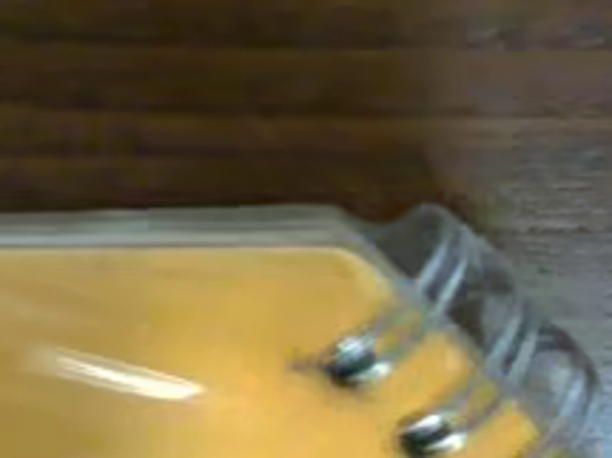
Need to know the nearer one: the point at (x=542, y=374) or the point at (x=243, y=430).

The point at (x=243, y=430).

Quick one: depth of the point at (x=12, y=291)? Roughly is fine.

7 centimeters.

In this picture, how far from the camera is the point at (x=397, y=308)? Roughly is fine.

7 centimeters.

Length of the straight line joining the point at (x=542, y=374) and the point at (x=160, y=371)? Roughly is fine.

4 centimeters.

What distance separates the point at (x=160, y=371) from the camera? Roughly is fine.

7 centimeters.

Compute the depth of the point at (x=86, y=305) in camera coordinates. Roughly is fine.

7 centimeters.

